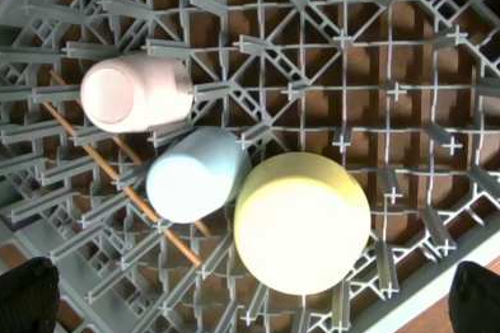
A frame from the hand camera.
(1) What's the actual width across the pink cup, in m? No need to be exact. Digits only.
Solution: 0.06
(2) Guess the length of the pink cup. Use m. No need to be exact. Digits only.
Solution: 0.09
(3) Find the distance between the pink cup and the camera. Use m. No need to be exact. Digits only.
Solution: 0.32
